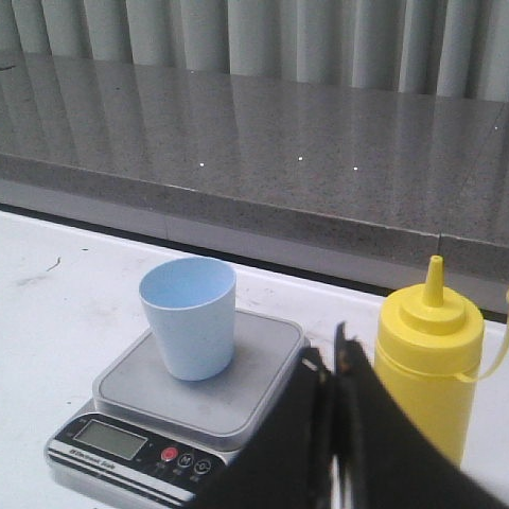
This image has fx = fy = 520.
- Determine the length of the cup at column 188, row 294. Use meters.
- 0.099 m.
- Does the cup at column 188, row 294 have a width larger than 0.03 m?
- Yes.
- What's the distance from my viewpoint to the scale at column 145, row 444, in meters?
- 0.394 m.
